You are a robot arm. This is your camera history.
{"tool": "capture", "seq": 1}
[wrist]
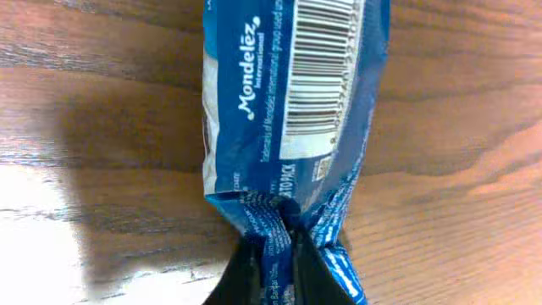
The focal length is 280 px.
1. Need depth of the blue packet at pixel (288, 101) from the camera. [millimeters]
I'd estimate 65 mm.
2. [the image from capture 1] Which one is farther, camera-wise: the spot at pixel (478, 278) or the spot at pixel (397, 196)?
My answer is the spot at pixel (478, 278).
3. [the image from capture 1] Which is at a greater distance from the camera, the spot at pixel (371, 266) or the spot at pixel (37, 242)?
the spot at pixel (371, 266)
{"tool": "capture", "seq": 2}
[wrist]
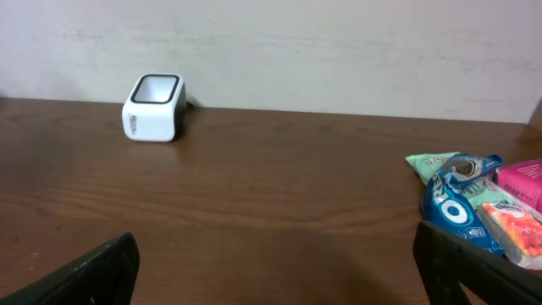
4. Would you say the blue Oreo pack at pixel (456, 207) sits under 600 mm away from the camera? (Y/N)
Y
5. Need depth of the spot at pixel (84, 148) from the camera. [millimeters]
452 mm.
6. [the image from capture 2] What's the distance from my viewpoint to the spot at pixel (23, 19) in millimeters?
Depth: 539 mm.
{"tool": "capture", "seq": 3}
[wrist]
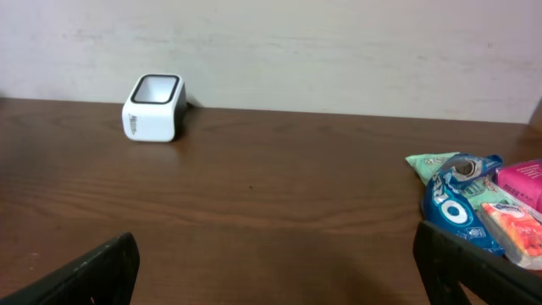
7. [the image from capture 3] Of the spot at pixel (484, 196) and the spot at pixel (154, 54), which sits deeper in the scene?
The spot at pixel (154, 54) sits farther back.
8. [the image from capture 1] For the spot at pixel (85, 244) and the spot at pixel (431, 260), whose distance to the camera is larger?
The spot at pixel (431, 260), it's more distant.
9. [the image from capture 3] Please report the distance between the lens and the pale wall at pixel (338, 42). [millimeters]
Close to 540 mm.
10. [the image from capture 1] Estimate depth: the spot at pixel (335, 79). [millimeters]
67 mm, roughly.
